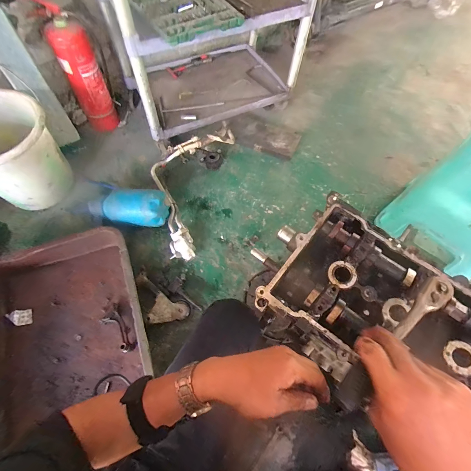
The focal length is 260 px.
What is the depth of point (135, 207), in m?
0.901
